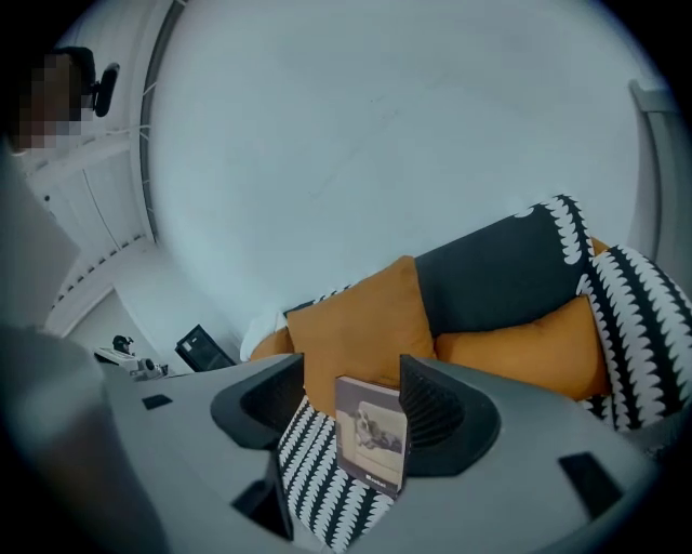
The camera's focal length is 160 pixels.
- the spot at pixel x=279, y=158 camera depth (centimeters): 38.5
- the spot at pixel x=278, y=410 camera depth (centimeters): 6.4
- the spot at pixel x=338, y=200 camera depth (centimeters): 39.6
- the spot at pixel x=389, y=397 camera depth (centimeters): 22.4
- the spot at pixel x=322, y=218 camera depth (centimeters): 44.4
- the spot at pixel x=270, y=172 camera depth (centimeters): 42.1
